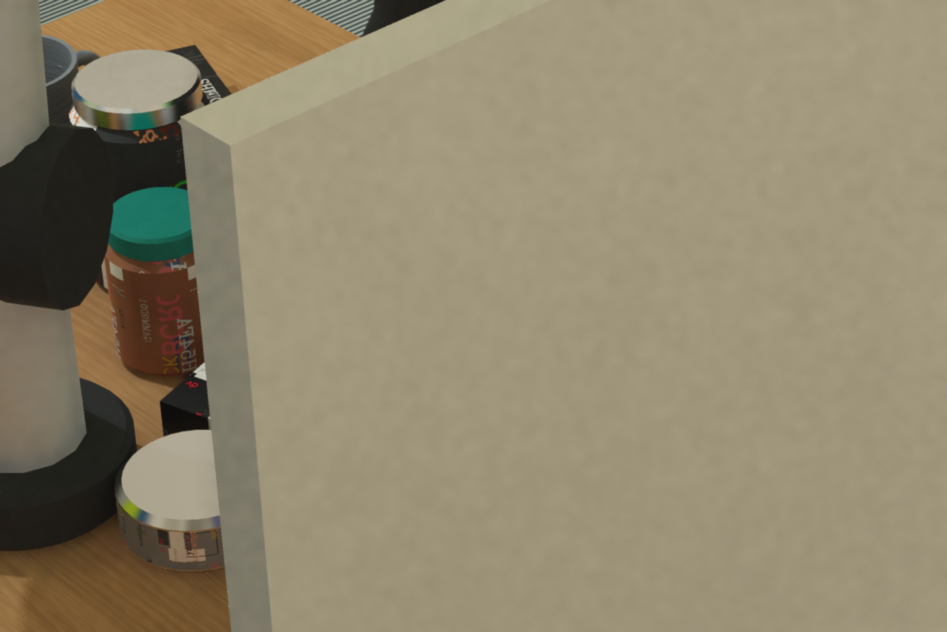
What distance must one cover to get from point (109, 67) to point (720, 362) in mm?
765

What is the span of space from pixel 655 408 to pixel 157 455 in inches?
23.37

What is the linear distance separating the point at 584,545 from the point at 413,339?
130mm

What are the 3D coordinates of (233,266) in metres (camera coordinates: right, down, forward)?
(-0.061, -0.013, 0.641)

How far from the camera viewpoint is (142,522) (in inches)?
51.23

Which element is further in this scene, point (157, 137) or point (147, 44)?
point (147, 44)

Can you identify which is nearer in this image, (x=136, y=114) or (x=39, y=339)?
(x=39, y=339)

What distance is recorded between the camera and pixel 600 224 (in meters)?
0.73

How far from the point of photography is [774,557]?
2.892 feet

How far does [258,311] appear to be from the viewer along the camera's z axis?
65.0 centimetres

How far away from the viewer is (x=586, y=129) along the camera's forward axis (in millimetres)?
712

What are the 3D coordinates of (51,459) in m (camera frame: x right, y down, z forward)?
(-0.222, 0.075, 1.334)

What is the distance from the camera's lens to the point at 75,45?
1.80 meters

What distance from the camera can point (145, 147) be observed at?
1.46 meters

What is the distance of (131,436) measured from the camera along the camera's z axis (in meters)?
1.36

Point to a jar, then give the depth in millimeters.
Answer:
(154,283), 1418 millimeters

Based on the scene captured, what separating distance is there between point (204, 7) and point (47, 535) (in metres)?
0.62

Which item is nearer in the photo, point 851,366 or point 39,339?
point 851,366
